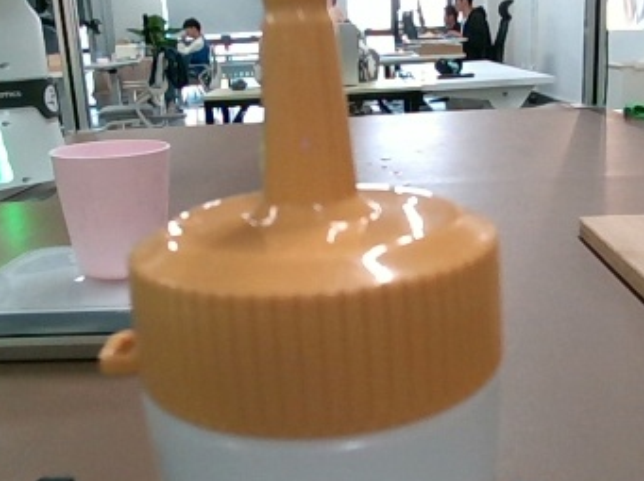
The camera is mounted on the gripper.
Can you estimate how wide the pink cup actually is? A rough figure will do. Roughly 6 cm.
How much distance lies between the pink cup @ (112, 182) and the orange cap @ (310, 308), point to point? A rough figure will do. Around 40 cm, point to point.
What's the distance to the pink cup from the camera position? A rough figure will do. Estimated at 45 cm.
